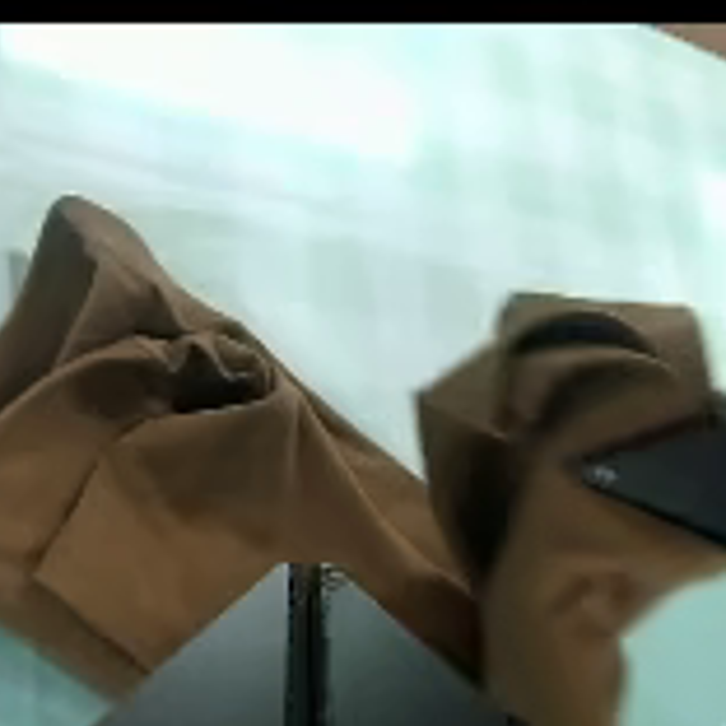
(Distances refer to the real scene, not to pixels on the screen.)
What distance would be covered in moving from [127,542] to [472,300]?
26.4 centimetres

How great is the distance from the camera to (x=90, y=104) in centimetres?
49.0

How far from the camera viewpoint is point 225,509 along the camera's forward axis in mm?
449

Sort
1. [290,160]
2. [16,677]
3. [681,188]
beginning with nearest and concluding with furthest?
[16,677] → [290,160] → [681,188]

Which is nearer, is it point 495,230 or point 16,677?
point 16,677

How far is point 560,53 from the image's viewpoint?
73.4 centimetres

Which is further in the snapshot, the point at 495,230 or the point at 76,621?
the point at 495,230

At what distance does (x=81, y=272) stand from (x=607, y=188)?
40.1cm

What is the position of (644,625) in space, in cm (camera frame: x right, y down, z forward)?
(16.1, 15.1, 63.7)

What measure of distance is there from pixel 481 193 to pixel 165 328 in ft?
0.85

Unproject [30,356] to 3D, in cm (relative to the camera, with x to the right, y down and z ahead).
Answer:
(-12.7, -0.3, 42.5)

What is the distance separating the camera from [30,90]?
47.2 centimetres

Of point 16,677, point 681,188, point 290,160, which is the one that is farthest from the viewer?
point 681,188

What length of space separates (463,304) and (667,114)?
11.21 inches

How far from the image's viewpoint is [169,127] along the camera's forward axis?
514 mm

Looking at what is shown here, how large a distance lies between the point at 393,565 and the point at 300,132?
0.23m

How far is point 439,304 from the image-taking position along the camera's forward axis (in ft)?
1.96

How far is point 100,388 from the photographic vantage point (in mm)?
422

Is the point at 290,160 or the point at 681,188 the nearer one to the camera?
the point at 290,160

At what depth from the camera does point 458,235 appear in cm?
62.3

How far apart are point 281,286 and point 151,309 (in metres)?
0.10

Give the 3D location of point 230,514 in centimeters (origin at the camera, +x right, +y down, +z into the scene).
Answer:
(-5.4, 6.1, 45.0)

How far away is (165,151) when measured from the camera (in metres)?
0.51
